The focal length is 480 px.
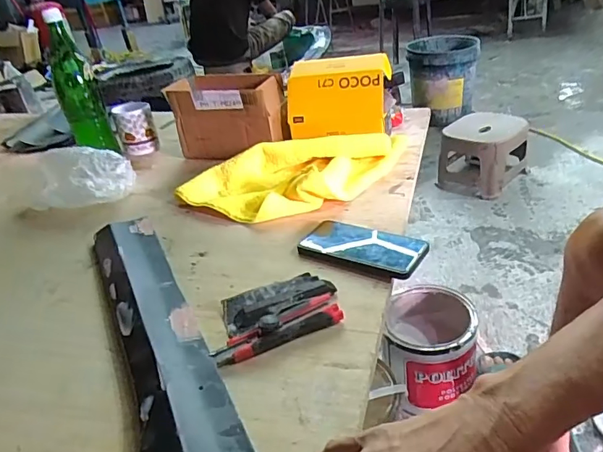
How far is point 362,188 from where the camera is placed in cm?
78.9

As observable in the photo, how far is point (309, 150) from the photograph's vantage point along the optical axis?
85.5 cm

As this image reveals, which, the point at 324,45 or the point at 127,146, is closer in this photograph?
the point at 127,146

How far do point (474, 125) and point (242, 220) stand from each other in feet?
3.522

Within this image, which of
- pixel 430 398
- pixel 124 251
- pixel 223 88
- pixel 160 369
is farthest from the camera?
pixel 223 88

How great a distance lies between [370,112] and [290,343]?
566 millimetres

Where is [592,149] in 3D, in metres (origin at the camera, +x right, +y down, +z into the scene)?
(1.034, -0.272, 1.636)

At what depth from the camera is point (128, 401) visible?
460 mm

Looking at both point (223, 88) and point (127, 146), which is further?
point (127, 146)

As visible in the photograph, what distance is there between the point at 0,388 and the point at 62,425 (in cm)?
10.7

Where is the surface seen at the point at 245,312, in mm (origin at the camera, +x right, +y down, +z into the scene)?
(-63, 99, 553)

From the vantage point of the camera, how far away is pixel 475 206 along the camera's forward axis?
1452 mm

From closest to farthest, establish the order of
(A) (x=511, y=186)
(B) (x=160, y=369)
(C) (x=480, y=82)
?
(B) (x=160, y=369) → (A) (x=511, y=186) → (C) (x=480, y=82)

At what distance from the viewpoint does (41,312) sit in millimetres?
620

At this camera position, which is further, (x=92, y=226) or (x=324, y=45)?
(x=324, y=45)

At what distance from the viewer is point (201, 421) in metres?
0.417

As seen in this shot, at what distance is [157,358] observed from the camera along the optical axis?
48.4 centimetres

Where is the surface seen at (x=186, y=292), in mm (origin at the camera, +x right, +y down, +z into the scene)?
(-143, 83, 606)

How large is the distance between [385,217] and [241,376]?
0.338m

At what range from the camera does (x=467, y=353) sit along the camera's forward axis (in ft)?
2.403

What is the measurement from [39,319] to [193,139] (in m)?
0.485

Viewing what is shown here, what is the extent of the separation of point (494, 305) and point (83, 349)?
33.72 inches

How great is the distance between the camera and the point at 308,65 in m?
0.919
